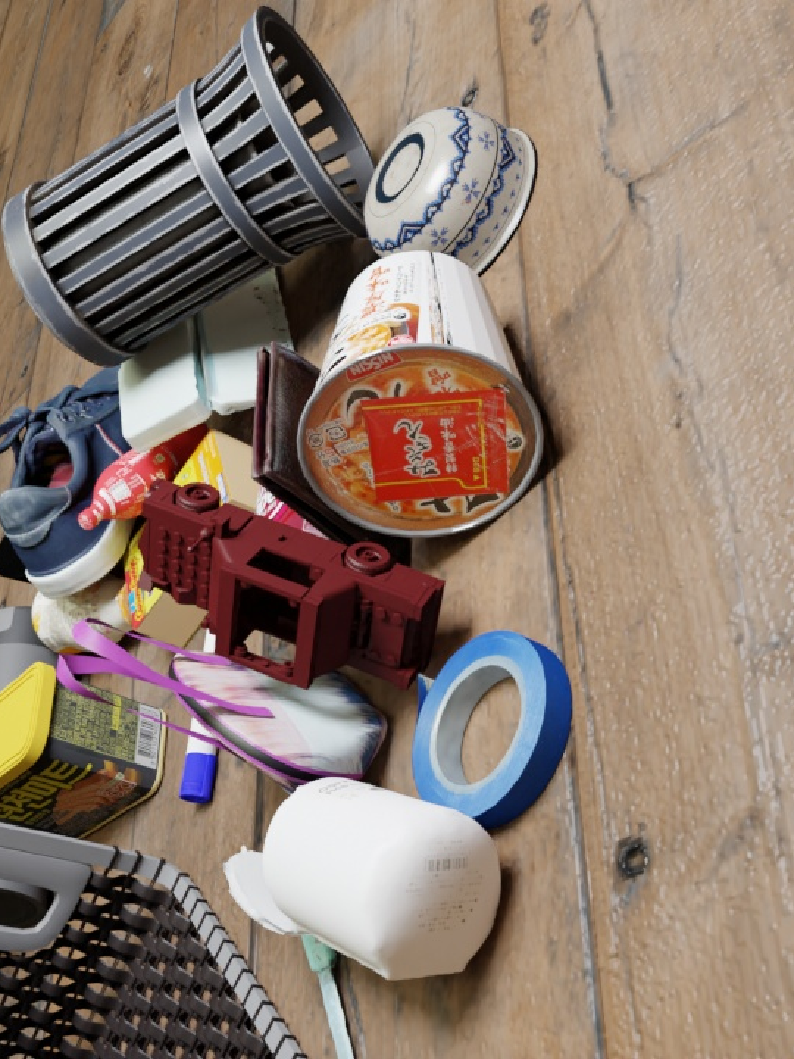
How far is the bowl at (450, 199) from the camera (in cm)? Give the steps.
Edges: (366, 192), (531, 192)
Physical size ≈ 10.2 cm
Apparent size = 531 − 366 = 165 px
Focal length ≈ 1350 px
Depth = focal length × physical size ÷ apparent size = 1350 × 10.2 ÷ 165 = 83.5 cm
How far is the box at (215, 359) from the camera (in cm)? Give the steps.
Edges: (121, 421), (287, 321)
Physical size ≈ 14.6 cm
Apparent size = √((287 − 121)² + (421 − 321)²) = 194 px
Depth = focal length × physical size ÷ apparent size = 1350 × 14.6 ÷ 194 = 101.6 cm
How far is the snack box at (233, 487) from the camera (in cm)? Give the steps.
Edges: (233, 437), (144, 633)
Physical size ≈ 15.3 cm
Apparent size = √((233 − 144)² + (633 − 437)²) = 215 px
Depth = focal length × physical size ÷ apparent size = 1350 × 15.3 ÷ 215 = 96.1 cm
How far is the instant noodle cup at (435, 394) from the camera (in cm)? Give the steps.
Edges: (419, 249), (419, 538)
Physical size ≈ 15.5 cm
Apparent size = 538 − 249 = 289 px
Depth = focal length × physical size ÷ apparent size = 1350 × 15.5 ÷ 289 = 72.4 cm
